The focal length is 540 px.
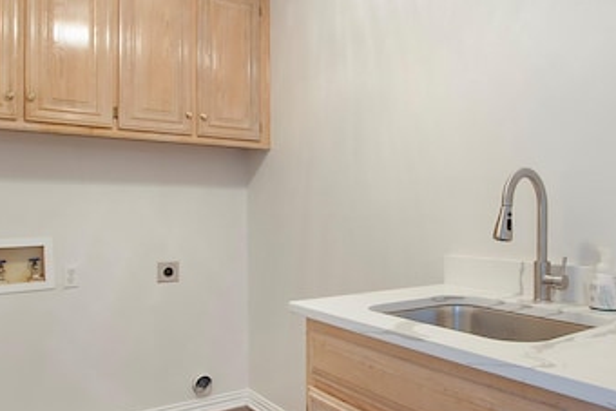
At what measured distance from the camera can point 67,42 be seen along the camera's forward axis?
2.54 meters

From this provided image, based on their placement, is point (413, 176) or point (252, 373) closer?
point (413, 176)

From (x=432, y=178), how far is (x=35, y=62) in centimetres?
178

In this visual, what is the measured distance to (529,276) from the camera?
1.53m

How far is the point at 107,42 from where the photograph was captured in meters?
2.63

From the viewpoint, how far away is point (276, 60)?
295 cm

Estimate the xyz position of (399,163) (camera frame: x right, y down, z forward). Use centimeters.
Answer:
(36, -16, 208)

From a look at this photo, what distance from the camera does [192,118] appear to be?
2811 millimetres

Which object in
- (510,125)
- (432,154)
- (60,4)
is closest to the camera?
(510,125)

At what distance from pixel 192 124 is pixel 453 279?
1621 millimetres

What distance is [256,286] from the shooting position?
3.16 meters

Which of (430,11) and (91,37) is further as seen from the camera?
(91,37)

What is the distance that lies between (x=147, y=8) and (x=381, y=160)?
142cm

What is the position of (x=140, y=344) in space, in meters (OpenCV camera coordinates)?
(-0.87, 0.74, 2.97)

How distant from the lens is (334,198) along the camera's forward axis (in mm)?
2468

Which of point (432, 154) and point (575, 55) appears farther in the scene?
point (432, 154)

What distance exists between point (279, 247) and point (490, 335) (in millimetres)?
1583

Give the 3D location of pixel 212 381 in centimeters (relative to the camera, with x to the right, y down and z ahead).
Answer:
(-52, 100, 314)

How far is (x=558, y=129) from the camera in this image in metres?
1.48

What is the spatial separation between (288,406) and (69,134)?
171 cm

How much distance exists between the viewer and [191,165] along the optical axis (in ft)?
10.2

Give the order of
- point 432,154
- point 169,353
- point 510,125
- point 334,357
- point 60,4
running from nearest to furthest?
point 334,357 < point 510,125 < point 432,154 < point 60,4 < point 169,353

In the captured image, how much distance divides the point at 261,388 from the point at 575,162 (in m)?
2.24
